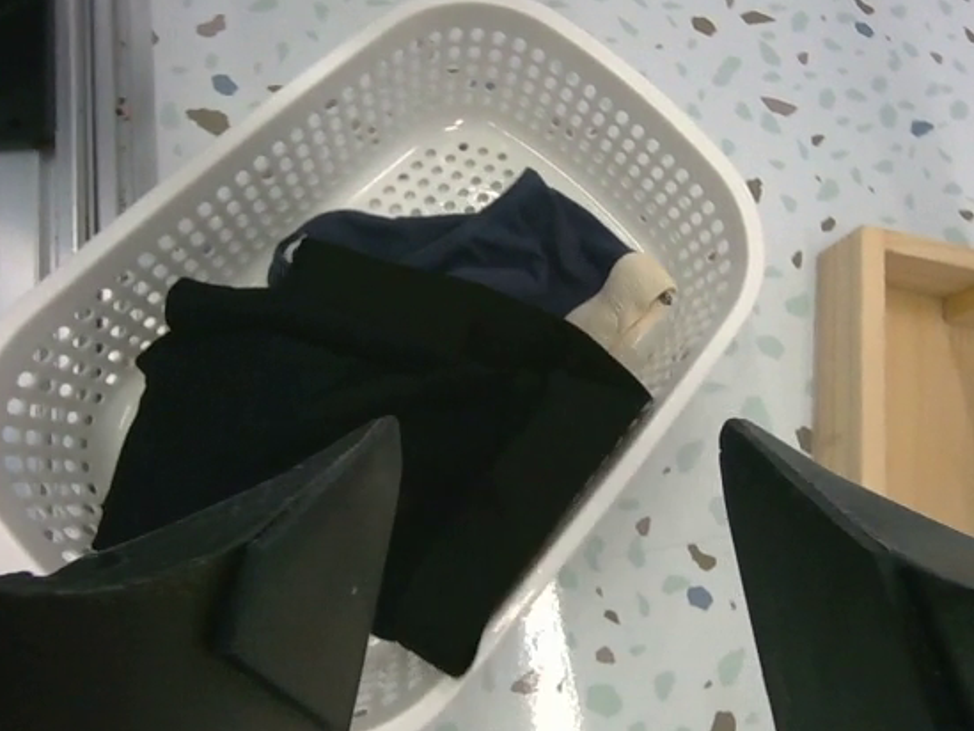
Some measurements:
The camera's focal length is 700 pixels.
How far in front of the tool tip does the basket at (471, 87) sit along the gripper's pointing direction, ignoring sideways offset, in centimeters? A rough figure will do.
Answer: 30
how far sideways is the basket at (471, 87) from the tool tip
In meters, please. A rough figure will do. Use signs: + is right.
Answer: -0.06
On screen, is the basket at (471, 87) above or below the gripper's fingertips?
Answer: above
